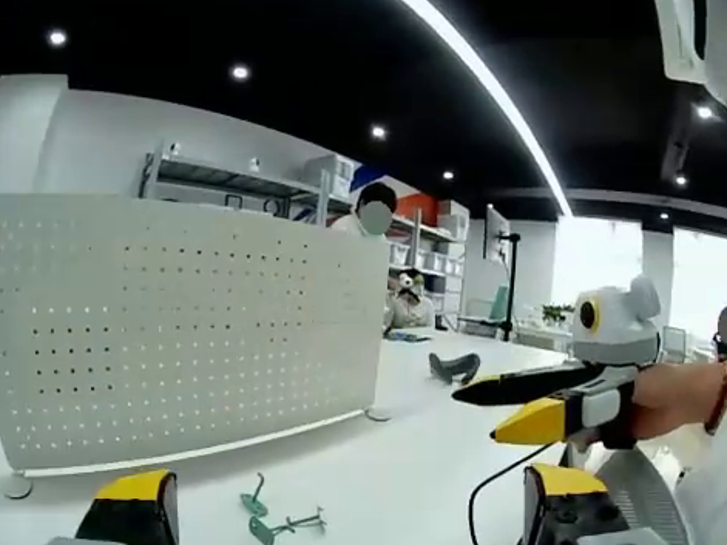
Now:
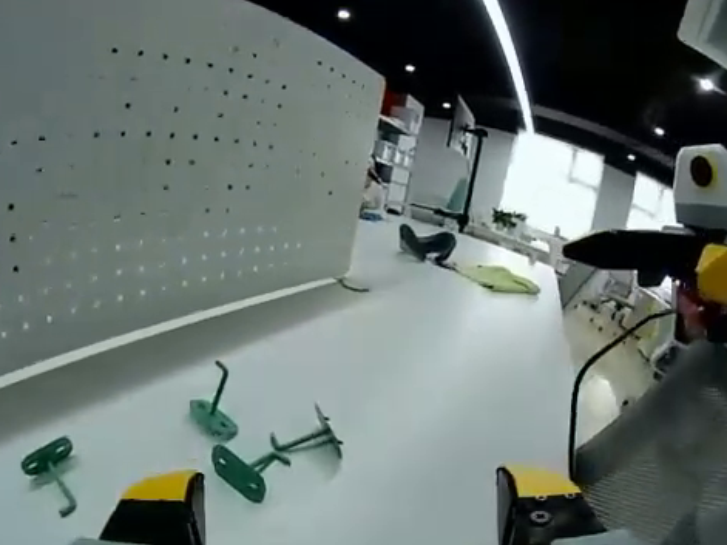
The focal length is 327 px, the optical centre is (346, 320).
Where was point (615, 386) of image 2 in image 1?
[677, 458]
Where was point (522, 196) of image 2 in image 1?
[570, 285]
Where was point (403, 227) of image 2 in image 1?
[431, 354]
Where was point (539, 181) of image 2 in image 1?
[585, 264]
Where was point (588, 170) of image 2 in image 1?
[629, 241]
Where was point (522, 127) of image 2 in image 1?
[560, 213]
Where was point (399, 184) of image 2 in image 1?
[453, 293]
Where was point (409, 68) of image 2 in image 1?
[448, 176]
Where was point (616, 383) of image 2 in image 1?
[678, 456]
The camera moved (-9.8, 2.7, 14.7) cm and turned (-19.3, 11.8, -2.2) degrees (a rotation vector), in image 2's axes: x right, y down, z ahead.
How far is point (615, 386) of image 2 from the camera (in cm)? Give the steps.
Match in image 1: (677, 458)
Lens distortion: too large to triangulate
Depth by eye ~ 216.4 cm
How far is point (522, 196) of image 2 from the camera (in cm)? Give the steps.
Match in image 1: (570, 285)
Lens distortion: too large to triangulate
Depth by eye ~ 475.0 cm
